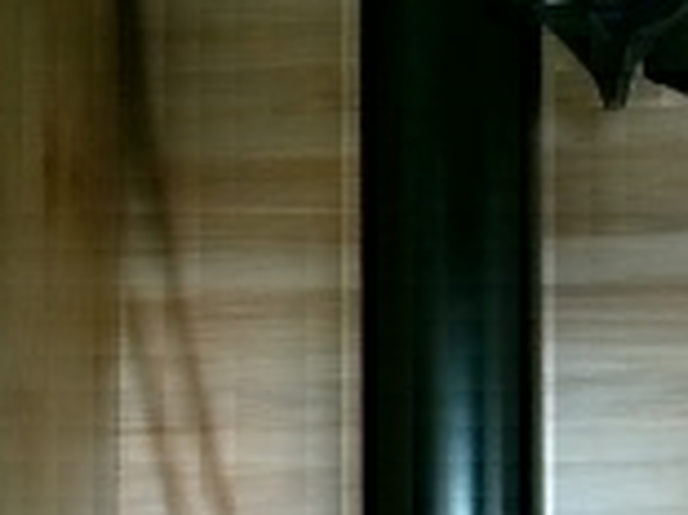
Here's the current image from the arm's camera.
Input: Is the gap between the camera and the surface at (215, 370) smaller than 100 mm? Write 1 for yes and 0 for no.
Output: 0
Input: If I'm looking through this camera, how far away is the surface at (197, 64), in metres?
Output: 0.23 m
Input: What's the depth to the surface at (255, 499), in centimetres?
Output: 22 cm
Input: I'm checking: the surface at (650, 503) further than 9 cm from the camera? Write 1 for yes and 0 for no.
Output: 1
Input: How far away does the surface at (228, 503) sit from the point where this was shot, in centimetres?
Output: 22 cm
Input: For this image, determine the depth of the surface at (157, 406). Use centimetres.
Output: 22 cm
